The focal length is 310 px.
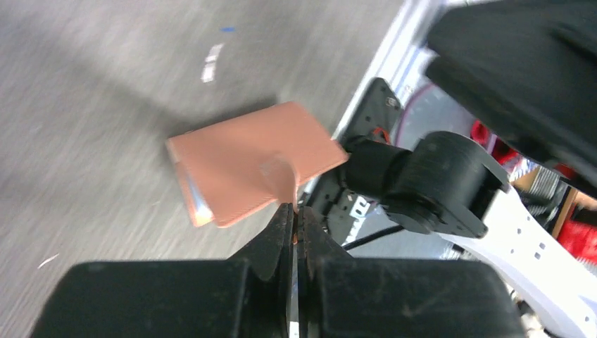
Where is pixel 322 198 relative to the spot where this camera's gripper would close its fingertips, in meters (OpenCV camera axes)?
(0.029, 0.013, 0.184)

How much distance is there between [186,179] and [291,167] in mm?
81

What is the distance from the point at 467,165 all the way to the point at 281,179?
0.152m

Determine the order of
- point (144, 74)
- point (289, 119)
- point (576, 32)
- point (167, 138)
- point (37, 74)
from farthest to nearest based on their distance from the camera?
point (289, 119), point (167, 138), point (144, 74), point (37, 74), point (576, 32)

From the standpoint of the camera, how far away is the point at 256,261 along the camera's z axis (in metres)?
0.077

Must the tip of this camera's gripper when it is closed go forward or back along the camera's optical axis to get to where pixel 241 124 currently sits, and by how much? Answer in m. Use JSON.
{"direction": "forward", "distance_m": 0.078}

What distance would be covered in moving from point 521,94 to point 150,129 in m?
0.205

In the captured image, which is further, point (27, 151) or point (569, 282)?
point (569, 282)

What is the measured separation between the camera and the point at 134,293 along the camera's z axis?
0.032 meters

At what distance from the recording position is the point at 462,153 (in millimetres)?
244

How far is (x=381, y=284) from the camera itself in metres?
0.032

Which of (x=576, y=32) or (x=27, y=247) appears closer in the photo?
(x=576, y=32)

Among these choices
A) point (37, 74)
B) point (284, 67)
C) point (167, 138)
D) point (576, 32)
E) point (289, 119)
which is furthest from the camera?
point (284, 67)

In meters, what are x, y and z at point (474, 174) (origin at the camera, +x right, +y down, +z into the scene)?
(0.141, 0.003, 0.241)

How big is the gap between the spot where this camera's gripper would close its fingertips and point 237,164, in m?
0.071

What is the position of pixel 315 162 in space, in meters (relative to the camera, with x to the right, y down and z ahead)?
(0.012, -0.006, 0.217)

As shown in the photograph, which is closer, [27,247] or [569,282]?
[27,247]

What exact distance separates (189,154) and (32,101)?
0.087 m

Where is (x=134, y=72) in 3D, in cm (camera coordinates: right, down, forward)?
(-10.5, -6.3, 19.2)

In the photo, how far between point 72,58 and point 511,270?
0.356 meters

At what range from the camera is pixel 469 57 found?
3.63 inches

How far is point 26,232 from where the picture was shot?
0.584 feet

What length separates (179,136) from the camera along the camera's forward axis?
0.212 m

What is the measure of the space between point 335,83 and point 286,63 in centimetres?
6.7

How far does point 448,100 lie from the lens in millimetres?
475

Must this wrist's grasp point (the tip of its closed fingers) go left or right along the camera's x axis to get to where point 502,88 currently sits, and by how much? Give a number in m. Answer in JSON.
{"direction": "right", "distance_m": 0.063}

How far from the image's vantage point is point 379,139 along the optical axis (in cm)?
36.7
